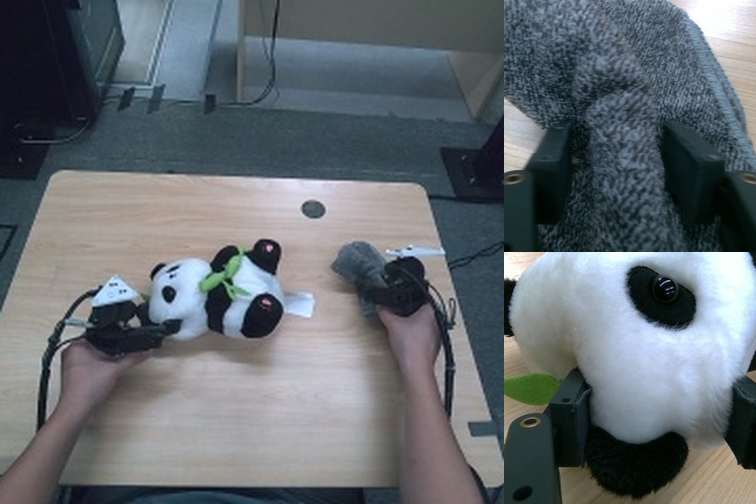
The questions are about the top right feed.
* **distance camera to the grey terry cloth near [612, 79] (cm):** 7.6
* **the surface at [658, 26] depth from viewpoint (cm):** 12.4
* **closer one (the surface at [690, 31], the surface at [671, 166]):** surface at [671, 166]
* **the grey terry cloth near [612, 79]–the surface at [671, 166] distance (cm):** 3.8
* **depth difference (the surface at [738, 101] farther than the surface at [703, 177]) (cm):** 4.1
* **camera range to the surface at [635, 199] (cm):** 6.5
